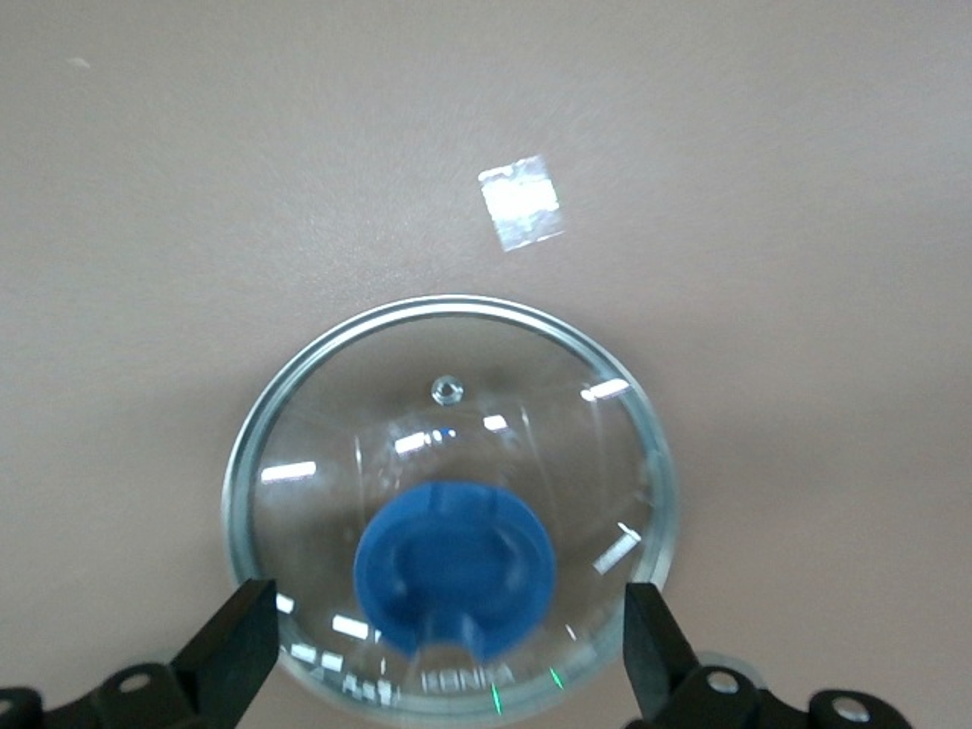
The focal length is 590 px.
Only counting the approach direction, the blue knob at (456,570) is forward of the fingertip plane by 24mm.
